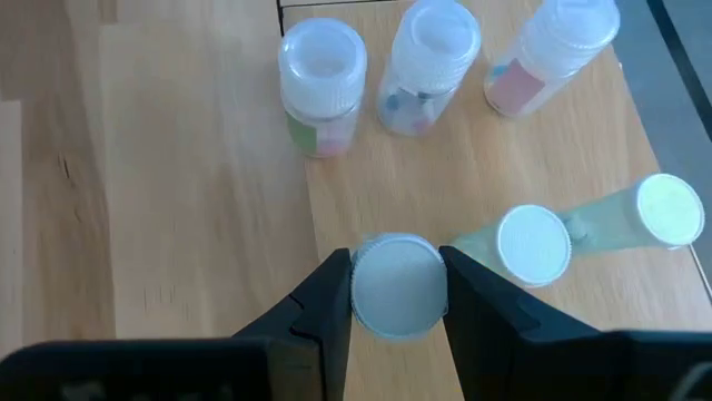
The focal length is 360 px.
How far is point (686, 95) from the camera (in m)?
1.35
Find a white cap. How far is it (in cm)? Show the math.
Pixel: (323, 49)
Edge pixels: (279, 67), (365, 67)
Span in pixels = 365 − 279 = 86 px
Real span ≈ 3.1 cm
Distance = focal length × real span / span in pixels = 360 × 3.1 / 86 = 13.0 cm
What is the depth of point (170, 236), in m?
0.21
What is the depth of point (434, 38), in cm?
13.5
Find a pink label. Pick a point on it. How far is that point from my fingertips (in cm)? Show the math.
Where the fingertips would meet: at (398, 262), depth ≈ 10.9 cm
Pink label: at (515, 88), depth ≈ 17.8 cm
Forward = object depth − fingertip depth = 17.8 − 10.9 = 6.9 cm
Right of the fingertips ≈ 6.5 cm
Down from the fingertips ≈ -7.4 cm
Distance = √(forward² + right² + down²) = √(6.9² + 6.5² + (-7.4)²) = 12.0 cm
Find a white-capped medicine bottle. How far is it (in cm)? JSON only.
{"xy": [570, 29], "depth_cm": 14.7}
